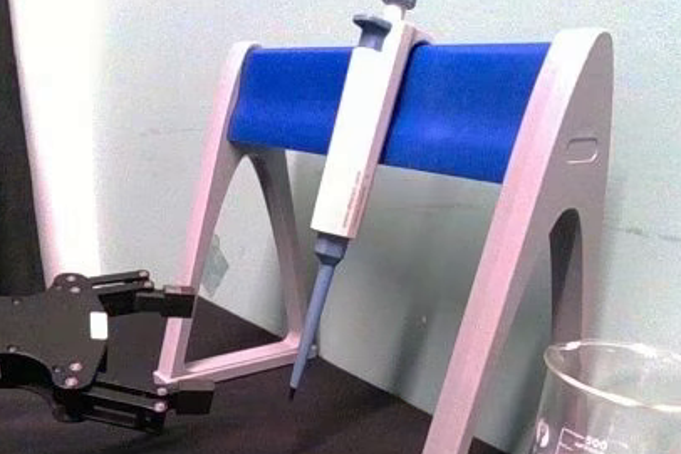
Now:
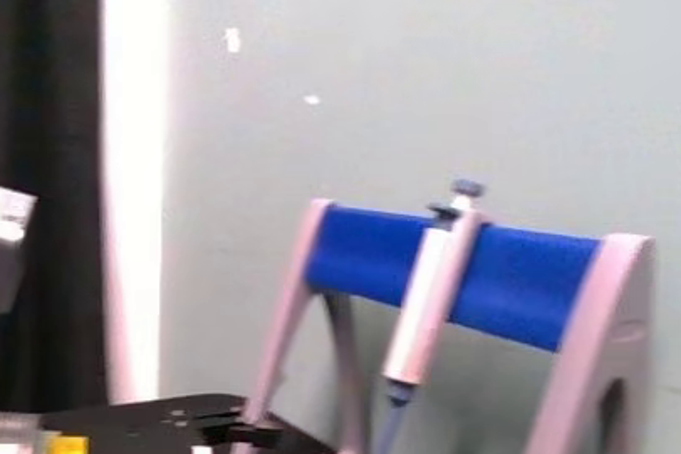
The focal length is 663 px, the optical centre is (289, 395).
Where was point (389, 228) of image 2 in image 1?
[316, 64]
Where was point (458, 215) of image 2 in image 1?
[387, 28]
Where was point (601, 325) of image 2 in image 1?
[550, 142]
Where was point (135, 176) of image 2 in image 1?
[52, 53]
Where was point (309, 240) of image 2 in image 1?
[233, 90]
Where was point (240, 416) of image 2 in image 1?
[149, 280]
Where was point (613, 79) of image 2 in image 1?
out of view
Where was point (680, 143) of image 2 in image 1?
out of view
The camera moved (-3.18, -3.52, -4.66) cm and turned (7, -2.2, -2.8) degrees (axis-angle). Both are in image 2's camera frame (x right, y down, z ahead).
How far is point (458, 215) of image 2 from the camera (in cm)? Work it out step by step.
In image 1: (387, 28)
Lens distortion: small
Corrected for the turn = (387, 28) rotated by (-7, 2.2, 2.8) degrees = (422, 131)
Disparity in y = 131 - 215 = -84 px
Pixels from centre = 131 - 395 = -264 px
Depth = (focal length × move down - pixels from centre × move ahead) / disparity = (663 × (-3.52) - (-264) × (-4.66)) / (-84) = (-2333.76 - 1230.24) / (-84) = -3564 / (-84) = 42.4 cm
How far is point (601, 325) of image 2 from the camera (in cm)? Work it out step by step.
In image 1: (550, 142)
Lens distortion: small
Corrected for the turn = (550, 142) rotated by (-7, 2.2, 2.8) degrees = (580, 241)
Disparity in y = 241 - 325 = -84 px
Pixels from centre = 241 - 395 = -154 px
Depth = (focal length × move down - pixels from centre × move ahead) / disparity = (663 × (-3.52) - (-154) × (-4.66)) / (-84) = (-2333.76 - 717.64) / (-84) = -3051.4 / (-84) = 36.3 cm
